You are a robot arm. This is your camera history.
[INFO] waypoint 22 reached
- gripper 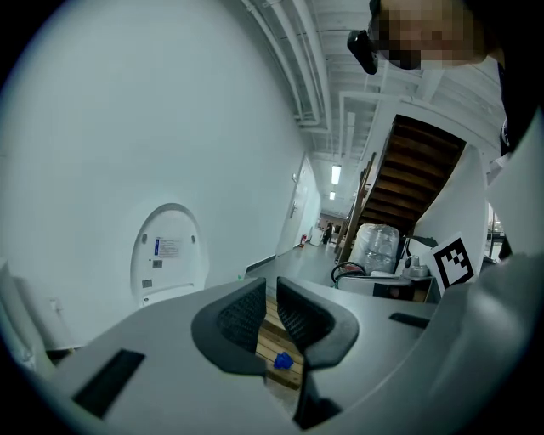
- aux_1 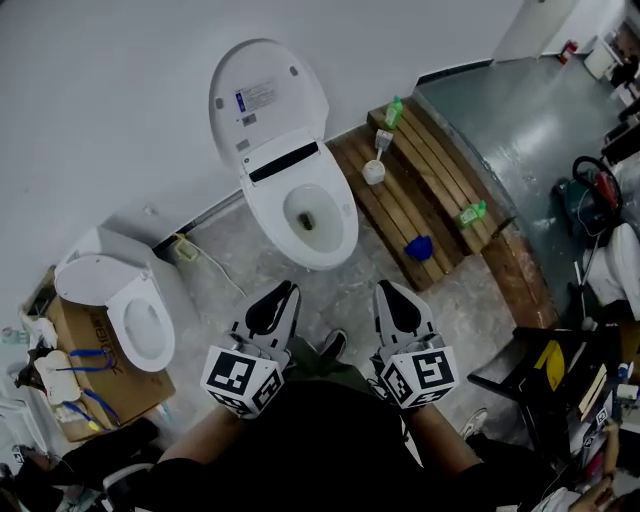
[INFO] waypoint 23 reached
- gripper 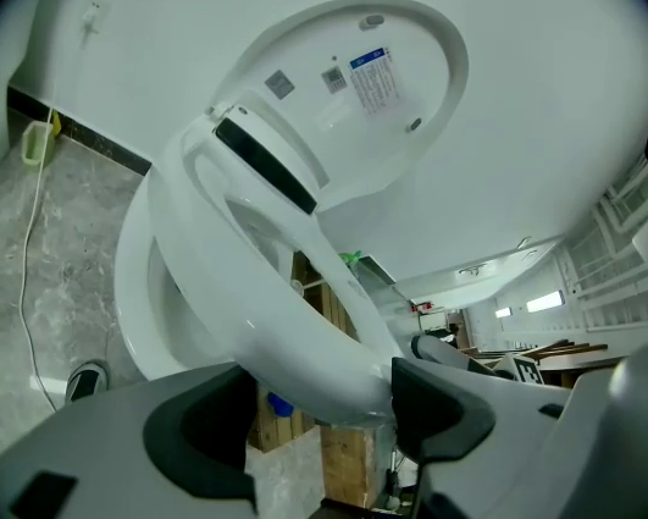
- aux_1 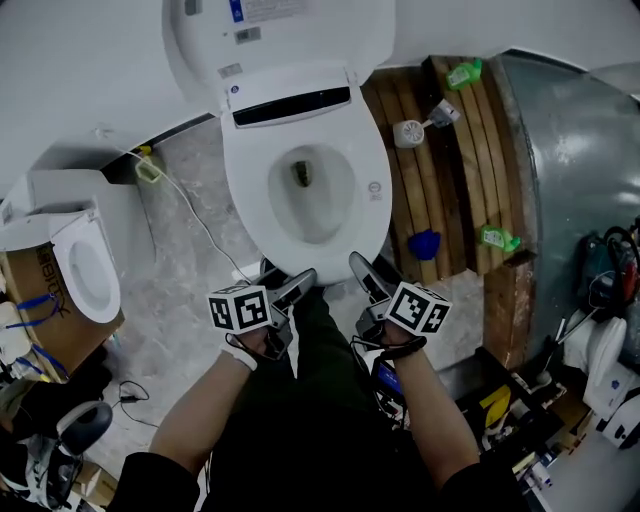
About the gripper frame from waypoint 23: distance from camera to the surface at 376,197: 0.81 m
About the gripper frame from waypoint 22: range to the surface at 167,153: 0.51 m
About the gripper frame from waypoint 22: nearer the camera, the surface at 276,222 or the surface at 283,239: the surface at 276,222
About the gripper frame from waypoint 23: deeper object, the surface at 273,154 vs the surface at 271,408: the surface at 271,408
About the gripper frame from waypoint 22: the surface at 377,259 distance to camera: 1.58 m
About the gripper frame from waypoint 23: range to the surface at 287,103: 0.33 m
